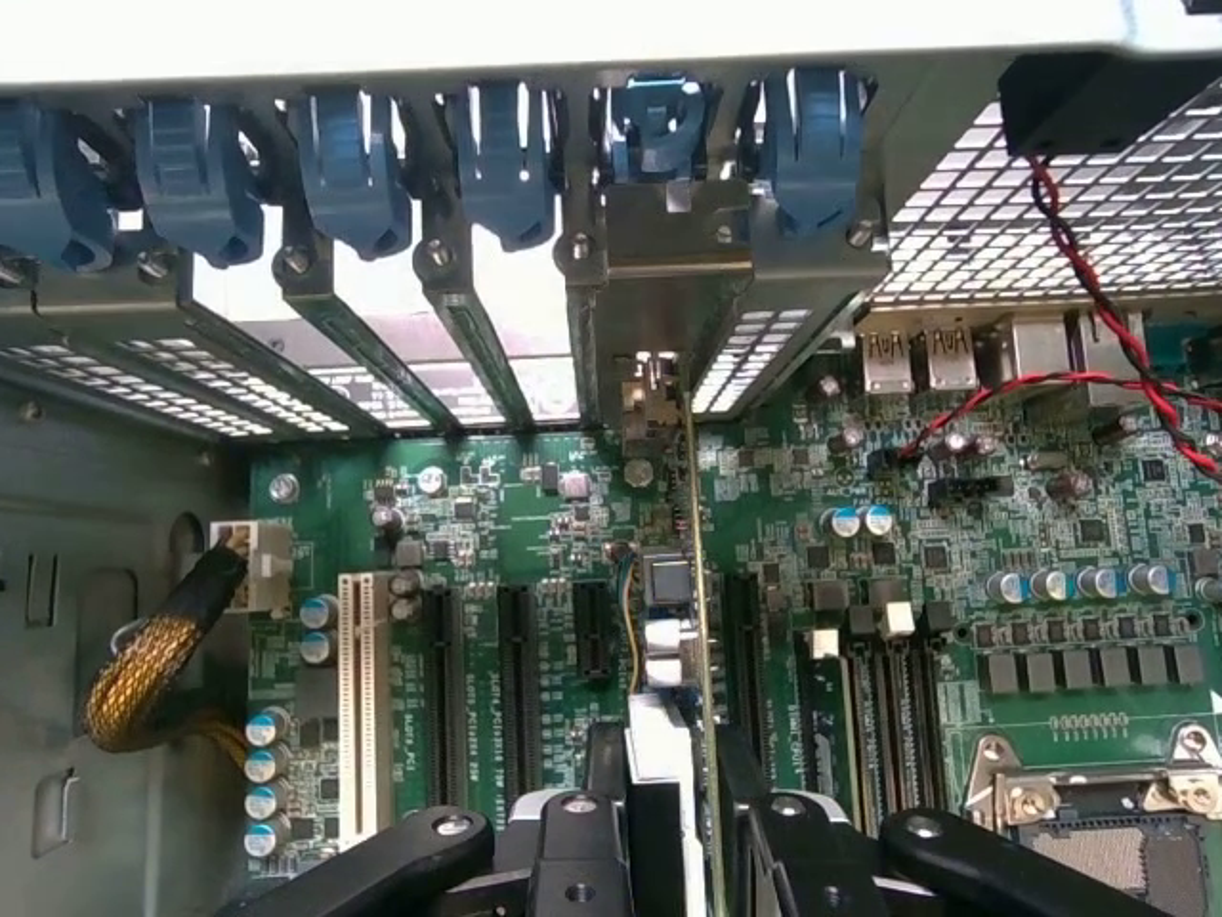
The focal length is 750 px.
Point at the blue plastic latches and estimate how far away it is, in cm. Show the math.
Position in the image: (344, 161)
Endpoints: (304, 183), (397, 164)
Apparent size = sqrt((397 - 304)^2 + (183 - 164)^2) = 95 px
True size ≈ 1.2 cm
Distance = focal length * true size / apparent size = 750 * 1.2 / 95 = 9.5 cm
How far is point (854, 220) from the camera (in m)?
0.108
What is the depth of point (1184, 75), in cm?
7.5
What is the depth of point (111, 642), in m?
0.159
